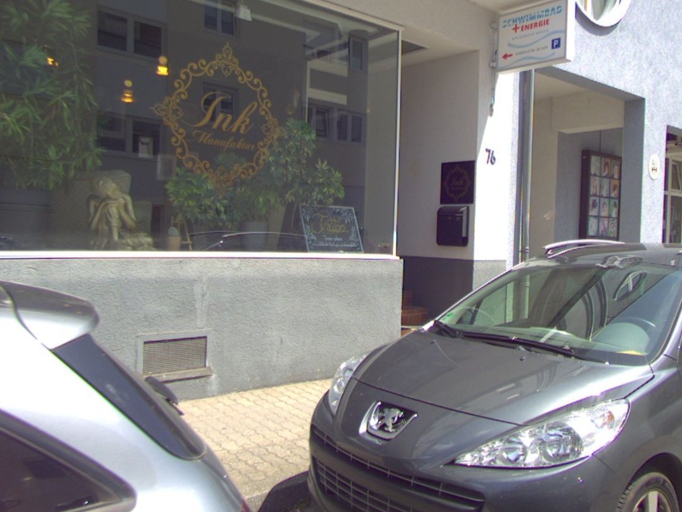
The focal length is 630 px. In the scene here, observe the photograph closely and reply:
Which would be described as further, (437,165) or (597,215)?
(597,215)

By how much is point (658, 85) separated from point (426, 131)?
497cm

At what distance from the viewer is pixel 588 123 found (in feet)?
36.2

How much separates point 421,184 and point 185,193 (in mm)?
3570

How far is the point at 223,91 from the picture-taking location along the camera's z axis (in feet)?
17.3

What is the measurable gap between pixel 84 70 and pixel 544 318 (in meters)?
3.81

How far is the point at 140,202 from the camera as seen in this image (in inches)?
236

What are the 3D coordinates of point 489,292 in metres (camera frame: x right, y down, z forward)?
(0.94, 0.22, 3.97)

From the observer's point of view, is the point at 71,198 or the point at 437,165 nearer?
the point at 71,198

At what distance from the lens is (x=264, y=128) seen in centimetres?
553

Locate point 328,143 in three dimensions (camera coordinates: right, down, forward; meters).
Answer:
(-0.14, -1.29, 7.48)

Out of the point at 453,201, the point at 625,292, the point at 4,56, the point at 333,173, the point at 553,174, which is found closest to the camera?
the point at 4,56

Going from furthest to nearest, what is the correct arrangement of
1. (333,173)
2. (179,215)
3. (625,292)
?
(333,173) > (179,215) > (625,292)

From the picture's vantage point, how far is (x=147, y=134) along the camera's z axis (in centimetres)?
1004

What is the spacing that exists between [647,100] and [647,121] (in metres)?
0.32

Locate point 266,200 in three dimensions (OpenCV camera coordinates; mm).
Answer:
(-706, -503, 5984)

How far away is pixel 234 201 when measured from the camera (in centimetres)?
583

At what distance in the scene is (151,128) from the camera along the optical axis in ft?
32.8

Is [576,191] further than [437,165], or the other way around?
[576,191]

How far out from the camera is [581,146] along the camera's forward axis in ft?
39.5

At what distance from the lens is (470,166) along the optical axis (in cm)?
746

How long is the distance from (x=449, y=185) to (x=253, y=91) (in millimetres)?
3078

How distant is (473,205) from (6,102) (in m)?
4.98
